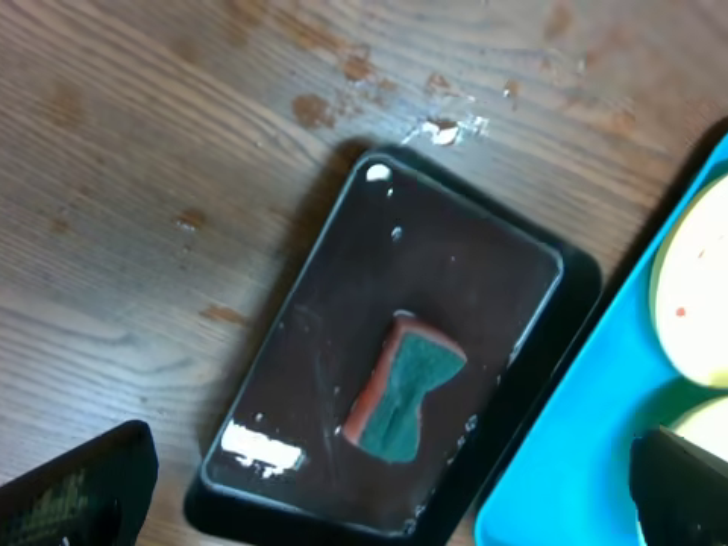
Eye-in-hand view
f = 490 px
depth to the point at x=608, y=398	0.39 m
depth to the point at x=540, y=166	0.33 m
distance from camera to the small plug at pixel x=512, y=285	No small plug in view
